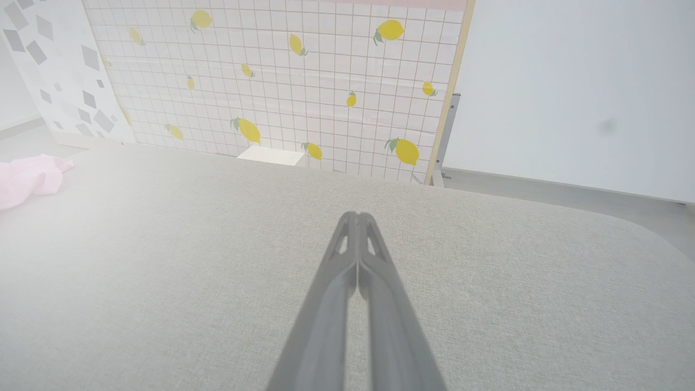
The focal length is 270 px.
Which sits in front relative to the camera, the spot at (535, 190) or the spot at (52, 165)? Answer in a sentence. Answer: The spot at (52, 165) is in front.
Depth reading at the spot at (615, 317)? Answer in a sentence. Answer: Its depth is about 24.1 cm.
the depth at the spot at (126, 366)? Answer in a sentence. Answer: It's roughly 19.1 cm from the lens.
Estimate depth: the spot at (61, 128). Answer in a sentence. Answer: The spot at (61, 128) sits about 113.4 cm away.
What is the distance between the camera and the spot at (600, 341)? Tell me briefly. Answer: Close to 22.2 cm.
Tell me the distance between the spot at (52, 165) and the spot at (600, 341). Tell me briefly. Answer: Close to 66.5 cm.
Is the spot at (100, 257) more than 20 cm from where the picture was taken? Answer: Yes.
